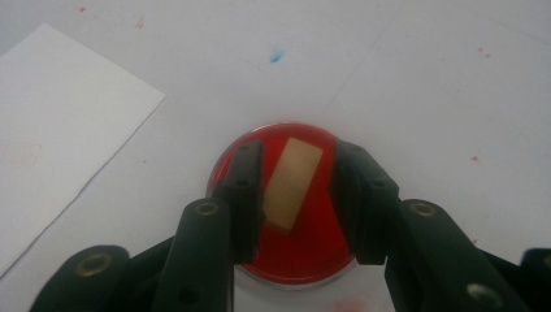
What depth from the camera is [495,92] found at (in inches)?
6.91

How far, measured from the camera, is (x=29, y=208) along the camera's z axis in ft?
0.455

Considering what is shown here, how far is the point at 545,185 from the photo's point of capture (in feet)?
0.501

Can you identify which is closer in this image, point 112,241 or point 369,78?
point 112,241

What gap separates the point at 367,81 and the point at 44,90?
19.4cm

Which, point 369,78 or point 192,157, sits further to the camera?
point 369,78

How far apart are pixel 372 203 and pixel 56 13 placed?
235mm

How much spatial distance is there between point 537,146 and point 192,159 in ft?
0.642

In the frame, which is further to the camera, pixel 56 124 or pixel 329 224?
pixel 56 124

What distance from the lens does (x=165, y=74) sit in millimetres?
172

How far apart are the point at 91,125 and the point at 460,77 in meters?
0.225

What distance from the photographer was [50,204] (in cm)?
14.0

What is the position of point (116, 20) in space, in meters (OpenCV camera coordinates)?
(-0.107, -0.091, 0.189)

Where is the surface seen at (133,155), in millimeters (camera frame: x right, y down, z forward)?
(-76, 0, 151)

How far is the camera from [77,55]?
0.176 meters

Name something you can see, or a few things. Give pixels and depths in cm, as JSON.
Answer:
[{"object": "dish", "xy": [293, 259], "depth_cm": 12.1}, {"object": "tan rectangular block", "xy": [293, 181], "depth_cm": 9.8}]

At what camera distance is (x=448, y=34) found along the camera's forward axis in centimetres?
19.3

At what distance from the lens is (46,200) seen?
5.53 inches
